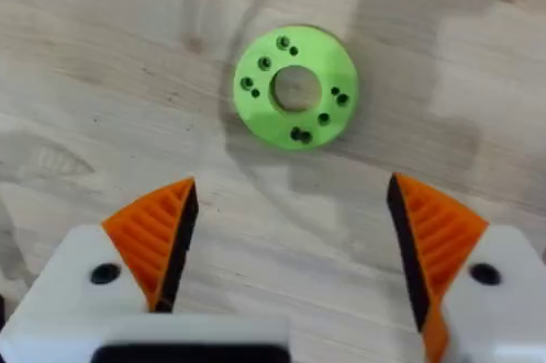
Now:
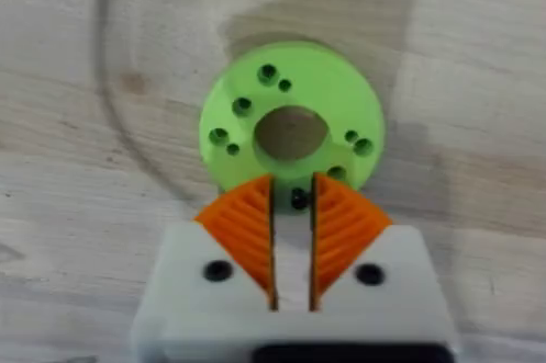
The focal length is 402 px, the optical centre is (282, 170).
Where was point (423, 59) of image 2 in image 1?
[389, 46]
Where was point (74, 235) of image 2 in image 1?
[133, 157]
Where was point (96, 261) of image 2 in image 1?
[145, 180]
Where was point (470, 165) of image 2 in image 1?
[423, 129]
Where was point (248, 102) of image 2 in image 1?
[269, 60]
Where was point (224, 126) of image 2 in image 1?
[251, 76]
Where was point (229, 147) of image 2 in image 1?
[252, 91]
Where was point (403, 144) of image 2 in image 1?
[375, 108]
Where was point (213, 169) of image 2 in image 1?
[240, 105]
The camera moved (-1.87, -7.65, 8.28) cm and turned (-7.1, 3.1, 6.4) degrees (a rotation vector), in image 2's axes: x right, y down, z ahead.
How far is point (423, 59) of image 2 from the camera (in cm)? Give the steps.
Match in image 1: (389, 46)
Lens distortion: small
Corrected for the turn = (389, 46) rotated by (7.1, -3.1, -6.4) degrees = (353, -20)
Disparity in y = -20 - 59 = -79 px
Pixels from centre = -20 - 170 = -190 px
Depth = (focal length × move down - pixels from centre × move ahead) / disparity = (402 × (-7.65) - (-190) × 8.28) / (-79) = (-3075.3 - (-1573.2)) / (-79) = -1502.1 / (-79) = 19.0 cm
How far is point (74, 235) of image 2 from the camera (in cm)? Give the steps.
Match in image 1: (133, 157)
Lens distortion: small
Corrected for the turn = (133, 157) rotated by (7.1, -3.1, -6.4) degrees = (103, 124)
Disparity in y = 124 - 235 = -111 px
Pixels from centre = 124 - 170 = -46 px
Depth = (focal length × move down - pixels from centre × move ahead) / disparity = (402 × (-7.65) - (-46) × 8.28) / (-111) = (-3075.3 - (-380.88)) / (-111) = -2694.42 / (-111) = 24.3 cm
